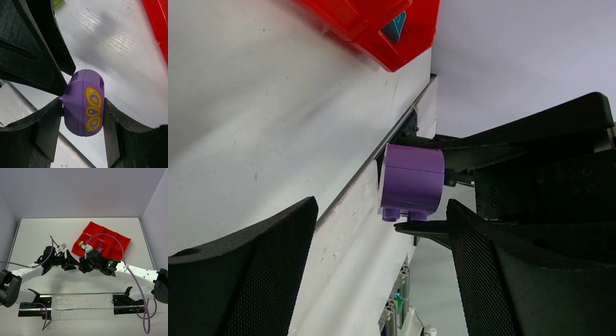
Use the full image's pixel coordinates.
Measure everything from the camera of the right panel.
* **fingertips to the red tray @ (370,27) along approach axis:** 179mm
* **fingertip-to-teal lego @ (396,26) distance:** 244mm
* **lateral correction for the red tray @ (370,27):** 15mm to the left
